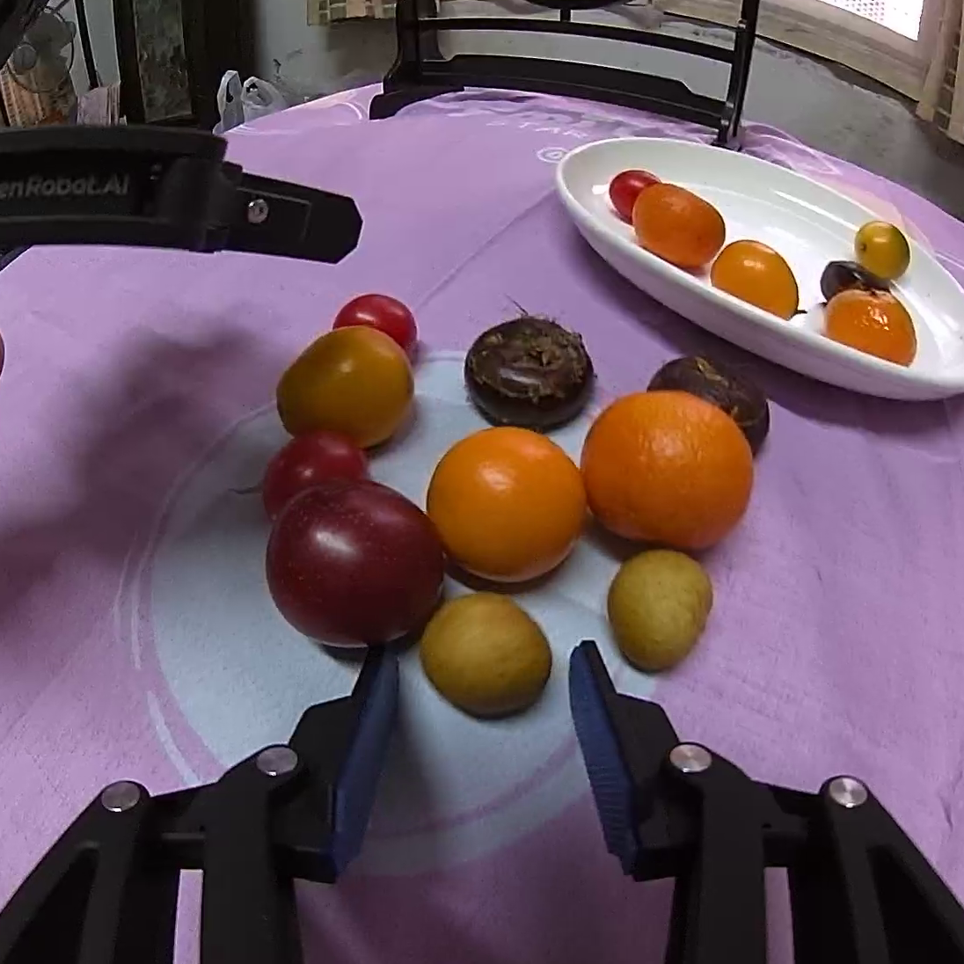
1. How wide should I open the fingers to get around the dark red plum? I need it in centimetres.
around 4.0 centimetres
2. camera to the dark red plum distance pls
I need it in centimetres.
around 10.4 centimetres
